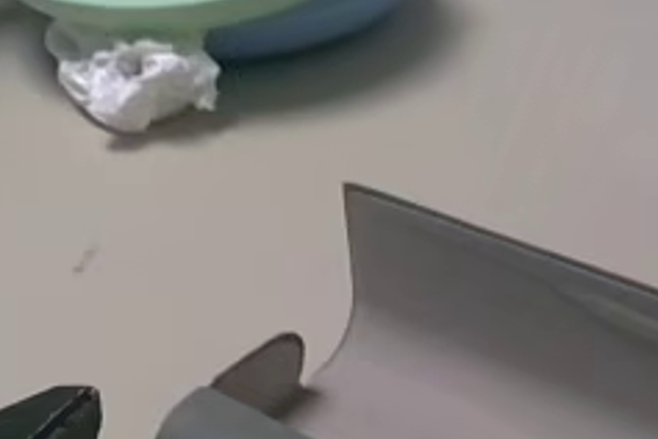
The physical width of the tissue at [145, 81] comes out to four centimetres.
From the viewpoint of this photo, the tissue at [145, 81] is forty centimetres away.
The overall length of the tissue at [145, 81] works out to six centimetres.
